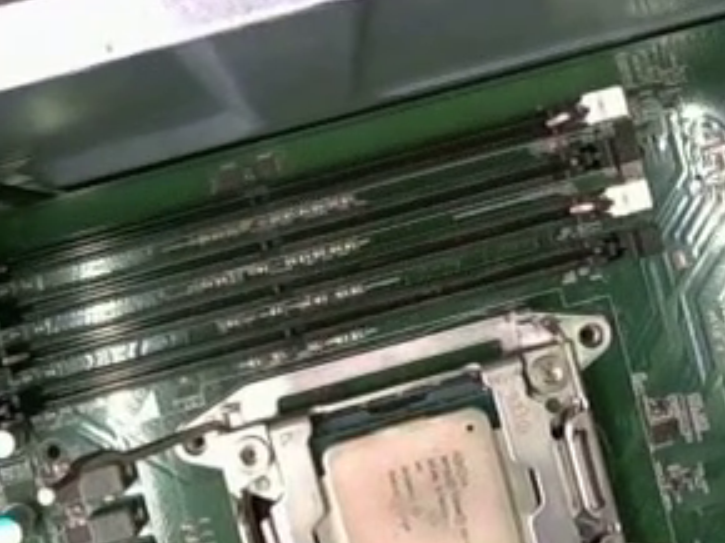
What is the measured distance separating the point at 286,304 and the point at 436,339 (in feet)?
0.115

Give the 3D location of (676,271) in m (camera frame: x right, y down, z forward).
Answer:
(0.073, 0.000, 0.229)

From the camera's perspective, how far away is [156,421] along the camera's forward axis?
229 millimetres

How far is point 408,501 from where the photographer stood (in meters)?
0.222

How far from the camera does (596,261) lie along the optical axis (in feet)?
0.738

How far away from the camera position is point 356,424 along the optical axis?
225 mm

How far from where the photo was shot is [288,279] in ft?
0.742

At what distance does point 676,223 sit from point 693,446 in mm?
52

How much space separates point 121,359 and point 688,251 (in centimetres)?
13.3

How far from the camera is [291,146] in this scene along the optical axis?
226 millimetres

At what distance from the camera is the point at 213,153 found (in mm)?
224

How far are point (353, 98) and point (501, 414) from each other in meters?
0.077

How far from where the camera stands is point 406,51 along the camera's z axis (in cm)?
16.7

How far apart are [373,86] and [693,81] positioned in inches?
3.24

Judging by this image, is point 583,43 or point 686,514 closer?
point 583,43

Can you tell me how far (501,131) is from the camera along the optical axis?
0.224m

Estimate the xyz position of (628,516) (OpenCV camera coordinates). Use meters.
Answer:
(0.062, 0.057, 0.231)

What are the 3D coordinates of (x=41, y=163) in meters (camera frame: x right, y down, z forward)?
(-0.066, -0.022, 0.202)

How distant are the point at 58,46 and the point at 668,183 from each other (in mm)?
178
